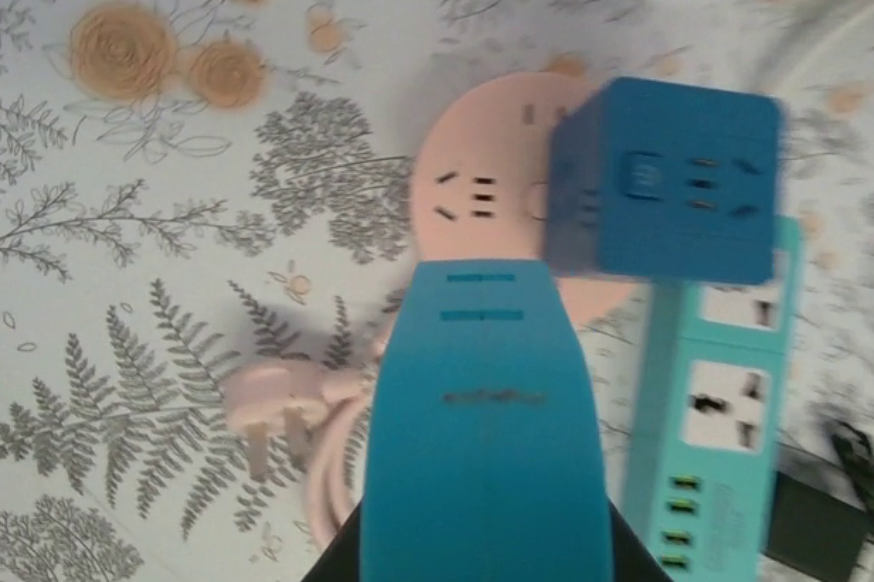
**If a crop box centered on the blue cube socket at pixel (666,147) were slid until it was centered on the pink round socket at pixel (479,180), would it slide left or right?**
left

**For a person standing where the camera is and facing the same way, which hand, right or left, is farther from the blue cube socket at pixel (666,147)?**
left

